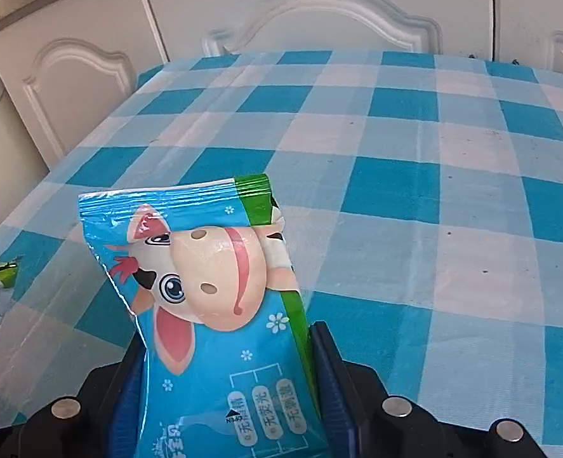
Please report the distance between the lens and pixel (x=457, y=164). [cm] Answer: 23.6 centimetres or so.
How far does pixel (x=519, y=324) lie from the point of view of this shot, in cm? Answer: It's 15.1 centimetres away.
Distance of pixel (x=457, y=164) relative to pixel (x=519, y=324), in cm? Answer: Around 12.0 centimetres, point to point.
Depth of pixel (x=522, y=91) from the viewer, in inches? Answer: 11.8 inches or so.
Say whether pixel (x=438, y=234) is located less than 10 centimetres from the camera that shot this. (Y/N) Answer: N
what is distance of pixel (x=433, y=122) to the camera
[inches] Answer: Its depth is about 10.8 inches.
